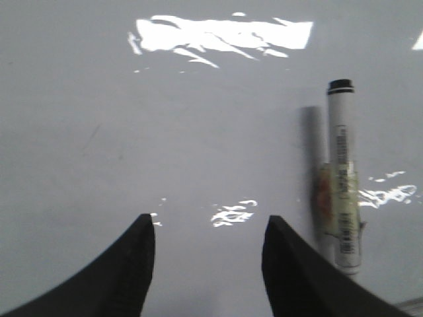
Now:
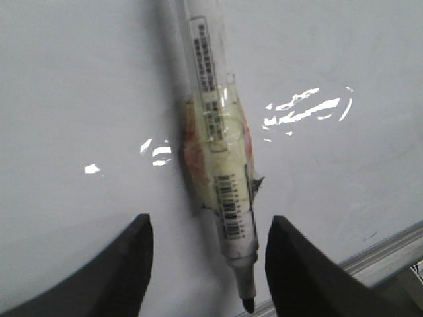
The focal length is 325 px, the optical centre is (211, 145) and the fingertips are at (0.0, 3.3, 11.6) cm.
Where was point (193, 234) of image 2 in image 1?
[316, 251]
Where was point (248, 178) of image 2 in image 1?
[358, 219]
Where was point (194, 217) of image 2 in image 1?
[316, 242]
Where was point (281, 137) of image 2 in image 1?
[377, 200]
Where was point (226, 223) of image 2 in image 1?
[342, 243]
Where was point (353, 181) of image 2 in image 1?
out of view
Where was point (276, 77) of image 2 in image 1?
[376, 160]
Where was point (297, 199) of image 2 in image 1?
[385, 245]
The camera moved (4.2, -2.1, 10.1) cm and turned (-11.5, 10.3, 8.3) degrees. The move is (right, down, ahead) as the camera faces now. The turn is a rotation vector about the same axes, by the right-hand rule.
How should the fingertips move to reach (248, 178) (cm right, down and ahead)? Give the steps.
Same point in image 1: (358, 219)
Lens distortion: too large to triangulate
Estimated depth ≈ 12.3 cm
Right of the camera = (x − centre x) × depth ÷ focal length = (248 − 211) × 12.3 ÷ 325 = 1.4 cm
Down from the camera = (y − centre y) × depth ÷ focal length = (178 − 145) × 12.3 ÷ 325 = 1.2 cm
Offset = (right, down, depth) − fingertips = (1.4, 1.2, 12.3) − (0.0, 3.3, 11.6) = (1.4, -2.1, 0.7) cm
Is that point where the fingertips would close? maybe
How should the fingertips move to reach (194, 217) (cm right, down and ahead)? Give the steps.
Same point in image 1: (316, 242)
Lens distortion: small
With the camera's turn undone = (316, 242) rotated by (11.5, -10.3, -8.3) degrees = (259, 161)
Disparity in x = 259 − 194 = 65 px
Pixels from centre = 259 − 211 = 48 px
Depth = (focal length × move right − pixels from centre × move ahead) ÷ disparity = (325 × 4.2 − 48 × 10.1) ÷ 65 = (1365 − 484.8) ÷ 65 = 880.2 ÷ 65 = 13.5 cm
Right of the camera = (x − centre x) × depth ÷ focal length = (194 − 211) × 13.5 ÷ 325 = -0.7 cm
Down from the camera = (y − centre y) × depth ÷ focal length = (217 − 145) × 13.5 ÷ 325 = 3.0 cm
Offset = (right, down, depth) − fingertips = (-0.7, 3.0, 13.5) − (0.0, 3.3, 11.6) = (-0.7, -0.3, 1.9) cm
Is that point where the fingertips would close? no
